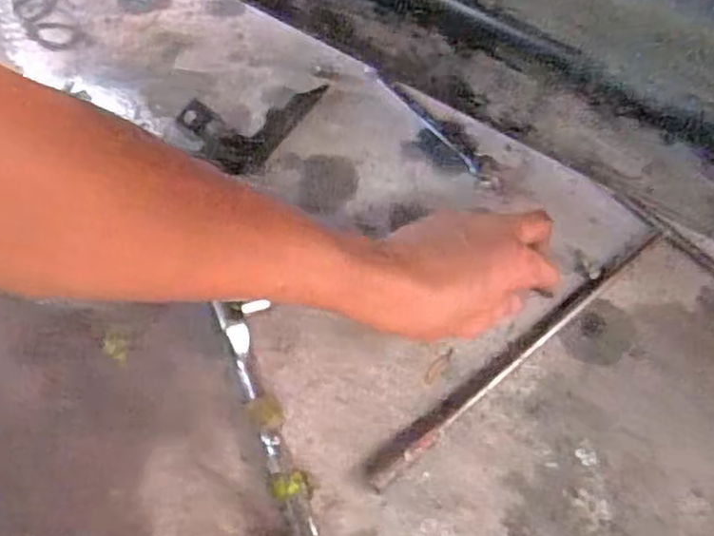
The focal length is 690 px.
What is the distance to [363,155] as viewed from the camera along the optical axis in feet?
1.835

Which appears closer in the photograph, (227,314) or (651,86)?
(651,86)

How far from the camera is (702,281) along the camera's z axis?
49.8cm

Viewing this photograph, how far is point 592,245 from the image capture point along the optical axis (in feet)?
1.664

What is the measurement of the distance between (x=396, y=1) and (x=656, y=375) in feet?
1.233

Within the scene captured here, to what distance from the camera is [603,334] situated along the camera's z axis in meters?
0.475

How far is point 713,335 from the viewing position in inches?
18.74

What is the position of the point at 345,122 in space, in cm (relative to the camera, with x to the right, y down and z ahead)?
(-0.9, -12.3, 58.3)

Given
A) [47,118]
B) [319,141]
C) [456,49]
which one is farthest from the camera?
[319,141]

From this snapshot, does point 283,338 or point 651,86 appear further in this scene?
point 283,338

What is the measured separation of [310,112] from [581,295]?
0.883 feet

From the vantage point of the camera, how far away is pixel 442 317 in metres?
0.403

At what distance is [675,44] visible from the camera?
0.149m

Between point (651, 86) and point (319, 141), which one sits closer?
point (651, 86)

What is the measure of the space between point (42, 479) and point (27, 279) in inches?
8.57

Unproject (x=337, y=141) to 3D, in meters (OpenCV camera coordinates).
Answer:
(-0.016, -0.105, 0.570)

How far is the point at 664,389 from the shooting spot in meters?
0.457

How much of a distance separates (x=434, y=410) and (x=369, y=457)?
0.171 ft

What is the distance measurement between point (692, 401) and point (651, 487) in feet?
0.230

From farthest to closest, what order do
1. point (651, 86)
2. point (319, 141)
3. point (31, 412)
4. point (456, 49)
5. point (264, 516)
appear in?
point (319, 141) > point (31, 412) > point (264, 516) > point (456, 49) > point (651, 86)

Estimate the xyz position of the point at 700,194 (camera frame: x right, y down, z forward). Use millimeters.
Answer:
(76, -16, 151)

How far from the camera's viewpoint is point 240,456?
428mm

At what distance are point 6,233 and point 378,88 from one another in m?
0.403
